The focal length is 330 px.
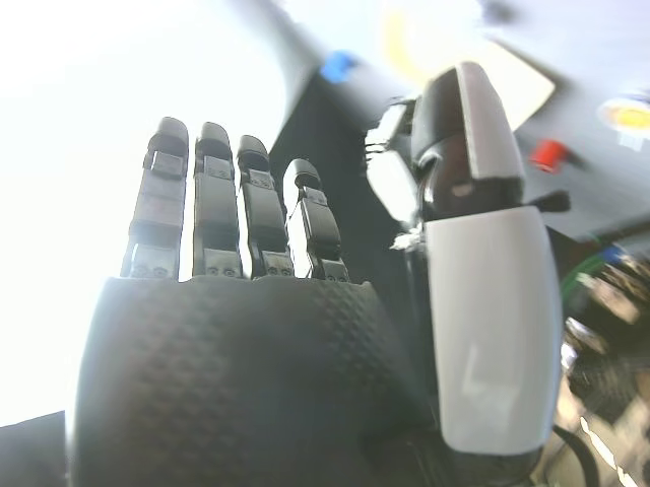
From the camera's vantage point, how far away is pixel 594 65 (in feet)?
0.930

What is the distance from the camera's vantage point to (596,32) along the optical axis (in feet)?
0.827

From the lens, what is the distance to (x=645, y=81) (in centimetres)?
26.4

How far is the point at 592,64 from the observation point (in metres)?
0.284
